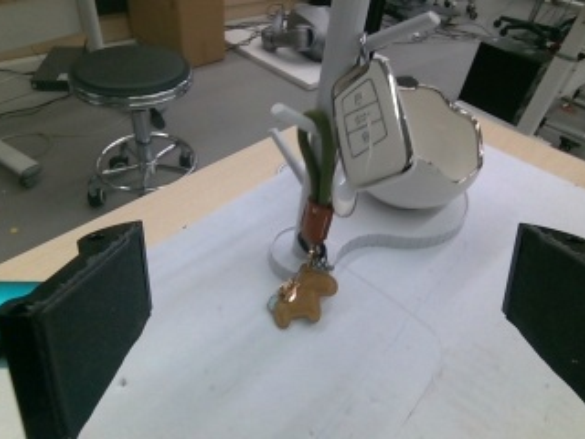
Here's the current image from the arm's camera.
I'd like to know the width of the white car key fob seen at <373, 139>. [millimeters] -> It measures about 36 millimeters.
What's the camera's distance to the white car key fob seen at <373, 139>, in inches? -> I'd say 7.8 inches.
